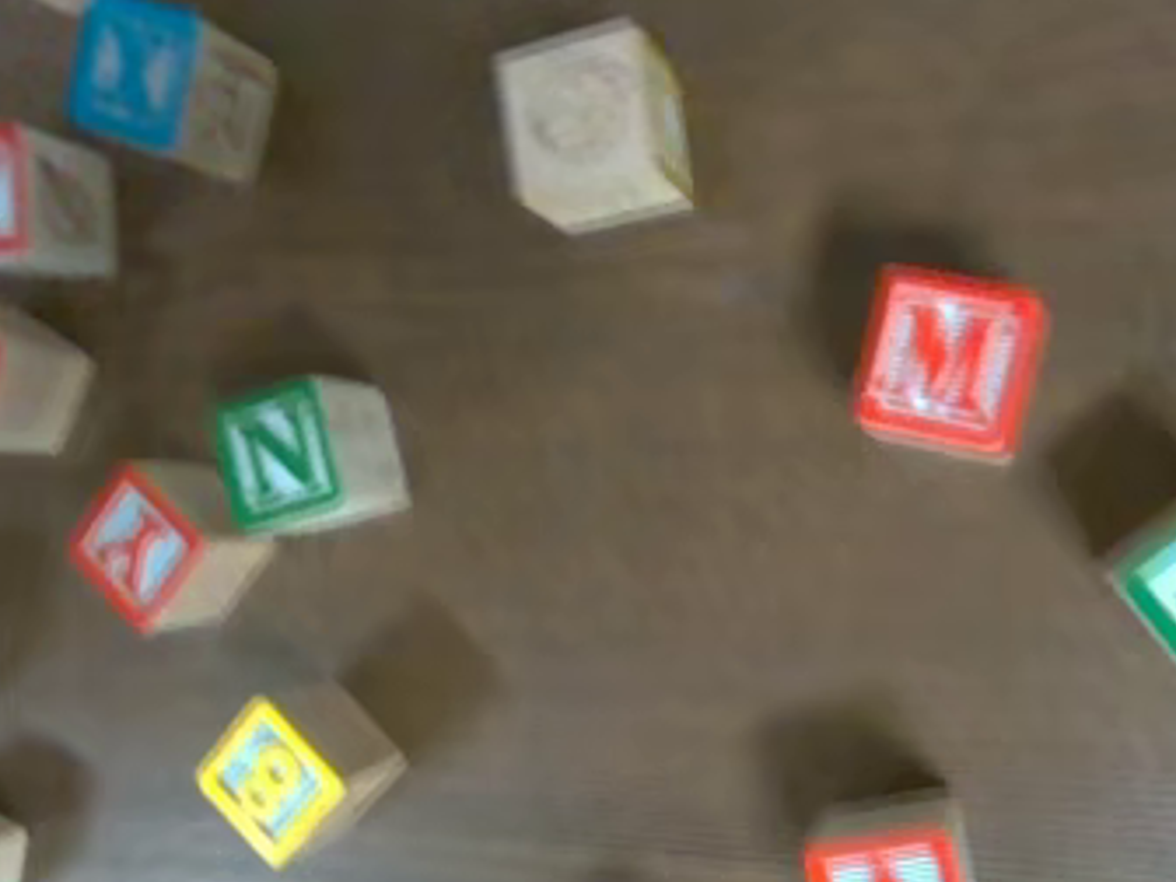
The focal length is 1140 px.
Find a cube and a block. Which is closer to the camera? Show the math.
Cube: at (169, 85), depth ≈ 26.0 cm
Block: at (582, 85), depth ≈ 23.1 cm
Depths: 23.1 < 26.0
Closer: block
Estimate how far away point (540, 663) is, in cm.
28.1
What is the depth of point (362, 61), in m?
0.279
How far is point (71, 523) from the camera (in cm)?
31.8
